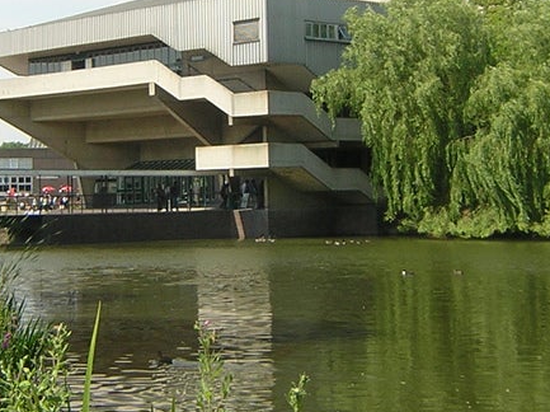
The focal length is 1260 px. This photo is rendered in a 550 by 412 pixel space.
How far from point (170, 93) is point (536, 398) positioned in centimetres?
3319

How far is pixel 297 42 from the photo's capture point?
41.6 metres

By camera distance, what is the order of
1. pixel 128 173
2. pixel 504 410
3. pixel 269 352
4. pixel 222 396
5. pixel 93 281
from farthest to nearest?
pixel 128 173, pixel 93 281, pixel 269 352, pixel 504 410, pixel 222 396

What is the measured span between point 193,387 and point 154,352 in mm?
2463

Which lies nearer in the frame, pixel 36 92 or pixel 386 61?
pixel 386 61

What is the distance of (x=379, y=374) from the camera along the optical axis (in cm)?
1169

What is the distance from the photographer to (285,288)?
20927 mm

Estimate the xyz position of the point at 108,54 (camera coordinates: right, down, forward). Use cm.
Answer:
(-656, -598, 4905)

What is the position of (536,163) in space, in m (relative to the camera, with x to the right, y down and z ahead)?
(6.63, -1.10, 32.43)

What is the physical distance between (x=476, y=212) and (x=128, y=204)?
17847 millimetres

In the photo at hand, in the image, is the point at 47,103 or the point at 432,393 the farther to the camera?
the point at 47,103

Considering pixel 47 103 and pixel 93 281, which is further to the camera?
pixel 47 103

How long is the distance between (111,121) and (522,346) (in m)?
39.7

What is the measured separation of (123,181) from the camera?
52.0 metres

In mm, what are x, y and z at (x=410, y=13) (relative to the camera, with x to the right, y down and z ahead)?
(3919, -5552, 36251)

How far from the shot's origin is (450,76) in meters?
35.1

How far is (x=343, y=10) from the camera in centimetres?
4322

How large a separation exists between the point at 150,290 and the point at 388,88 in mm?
16612

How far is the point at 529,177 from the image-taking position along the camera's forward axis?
106 feet

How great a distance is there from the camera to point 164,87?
42784 millimetres

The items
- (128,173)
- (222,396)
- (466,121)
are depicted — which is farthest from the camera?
(128,173)

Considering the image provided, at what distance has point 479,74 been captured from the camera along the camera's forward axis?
3548 cm

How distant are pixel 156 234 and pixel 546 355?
86.2 feet
